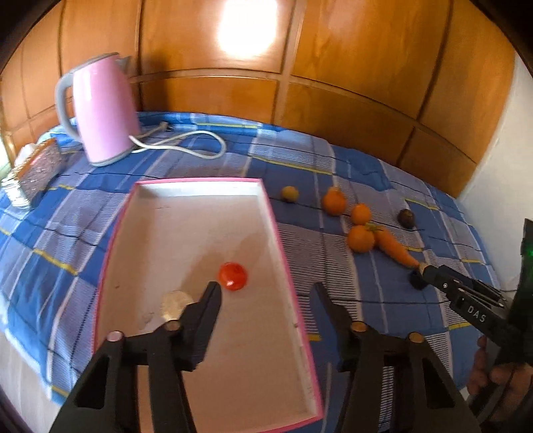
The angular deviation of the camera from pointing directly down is 45 degrees.
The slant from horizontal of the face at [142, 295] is 1 degree.
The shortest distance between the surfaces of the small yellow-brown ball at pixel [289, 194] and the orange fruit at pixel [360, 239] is 9.5 cm.
